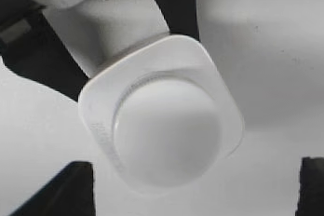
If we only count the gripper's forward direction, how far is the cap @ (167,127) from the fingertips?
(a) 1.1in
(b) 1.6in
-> b
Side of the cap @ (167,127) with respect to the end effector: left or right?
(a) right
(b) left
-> b
